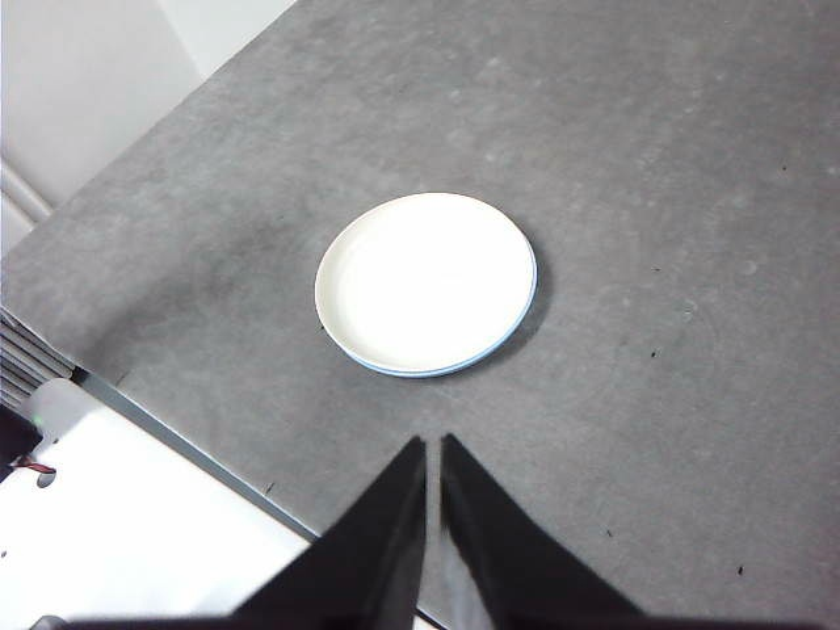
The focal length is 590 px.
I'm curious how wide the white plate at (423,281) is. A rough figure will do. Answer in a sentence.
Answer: My estimate is 20cm.
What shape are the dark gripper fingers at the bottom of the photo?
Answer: They are long and taper toward narrow tips.
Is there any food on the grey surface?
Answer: No, there is no food on the grey surface.
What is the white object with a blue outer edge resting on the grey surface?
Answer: A plate
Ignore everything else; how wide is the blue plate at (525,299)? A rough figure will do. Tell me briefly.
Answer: Approximately 20cm.
